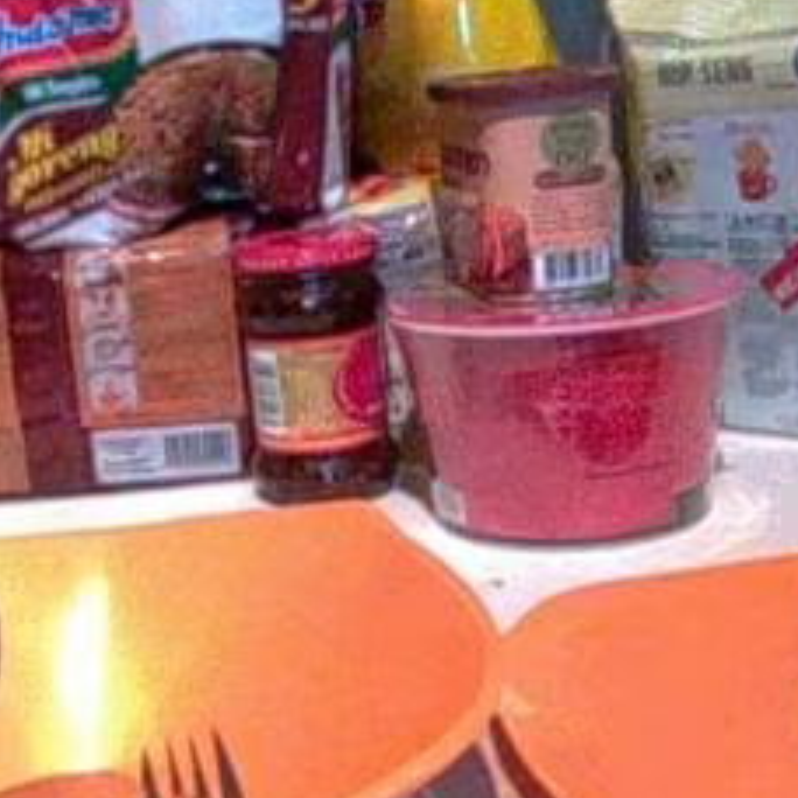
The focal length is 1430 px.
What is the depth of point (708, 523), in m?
0.51
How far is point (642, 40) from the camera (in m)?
0.57
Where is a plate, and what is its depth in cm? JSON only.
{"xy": [607, 684], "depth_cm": 35.8}
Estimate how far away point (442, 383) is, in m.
0.49
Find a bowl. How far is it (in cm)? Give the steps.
Location: (568, 411)
Opposite edges: (426, 425), (719, 391)
Size in pixels = √((719 - 426)² + (425 - 391)²) = 295 px
Physical size ≈ 10.0 cm
Distance from the camera = focal length · physical size / size in pixels = 1430 · 10.0 / 295 = 48.5 cm
